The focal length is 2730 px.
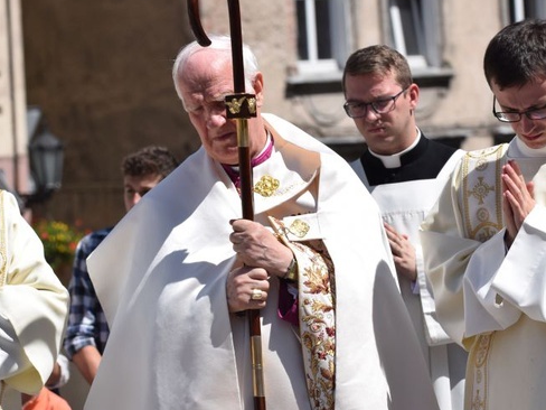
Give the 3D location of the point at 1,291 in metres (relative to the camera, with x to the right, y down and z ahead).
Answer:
(-1.00, 0.32, 10.07)

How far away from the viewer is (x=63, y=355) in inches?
572

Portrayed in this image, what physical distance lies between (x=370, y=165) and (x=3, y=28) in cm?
1876

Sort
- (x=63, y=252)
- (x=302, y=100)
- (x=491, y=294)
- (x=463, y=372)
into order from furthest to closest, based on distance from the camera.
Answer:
1. (x=302, y=100)
2. (x=63, y=252)
3. (x=463, y=372)
4. (x=491, y=294)

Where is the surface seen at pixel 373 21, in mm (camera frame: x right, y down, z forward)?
(1281, -2341, 34927)

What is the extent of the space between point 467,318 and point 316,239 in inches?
24.6

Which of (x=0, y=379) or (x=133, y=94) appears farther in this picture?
(x=133, y=94)

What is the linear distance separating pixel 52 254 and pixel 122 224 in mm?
16850

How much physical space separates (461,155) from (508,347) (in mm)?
2461

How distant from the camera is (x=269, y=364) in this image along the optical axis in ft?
31.6

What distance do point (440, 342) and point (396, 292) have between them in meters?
1.26

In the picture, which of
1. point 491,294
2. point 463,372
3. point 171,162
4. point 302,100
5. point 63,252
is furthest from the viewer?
point 302,100

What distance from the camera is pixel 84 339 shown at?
534 inches

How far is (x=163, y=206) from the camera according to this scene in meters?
10.2

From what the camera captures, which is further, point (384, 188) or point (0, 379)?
point (384, 188)

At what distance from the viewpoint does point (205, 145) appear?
1001 centimetres

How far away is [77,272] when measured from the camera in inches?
533

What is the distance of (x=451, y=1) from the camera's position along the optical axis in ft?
117

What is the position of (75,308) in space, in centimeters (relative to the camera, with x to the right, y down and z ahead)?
(-99, 52, 1364)

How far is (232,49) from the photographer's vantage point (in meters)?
9.47

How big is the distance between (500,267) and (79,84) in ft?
94.0

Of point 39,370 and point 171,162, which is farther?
point 171,162

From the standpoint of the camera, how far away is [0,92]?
30.5 meters
